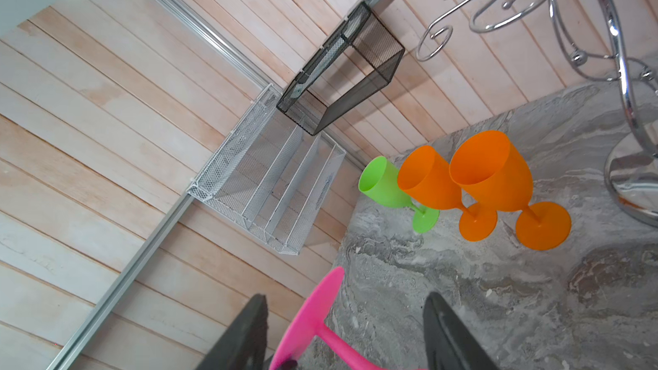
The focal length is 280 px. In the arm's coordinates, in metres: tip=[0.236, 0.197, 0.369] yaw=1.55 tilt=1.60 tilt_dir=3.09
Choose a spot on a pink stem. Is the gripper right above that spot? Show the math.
Pink stem: pixel (353, 363)
Spot straight below the gripper: below the image
Error right in the image ≈ -0.069 m
Error up in the image ≈ 0.040 m
Image right, in the arm's axes = (cos(yaw), sin(yaw)) = (cos(1.55), sin(1.55)) = (0.021, 1.000)
Image up, in the arm's axes = (-sin(yaw), cos(yaw)) = (-1.000, 0.021)
Move = error right · image right + error up · image up = -0.069 · (0.021, 1.000) + 0.040 · (-1.000, 0.021) = (-0.041, -0.068) m
Goal = tip + move = (0.236, 0.197) + (-0.041, -0.068) = (0.195, 0.129) m
Distance to move = √((-0.041)² + (-0.068)²) = 0.079 m
Lined up (within 0.02 m)? 0.079 ≥ 0.02, so no
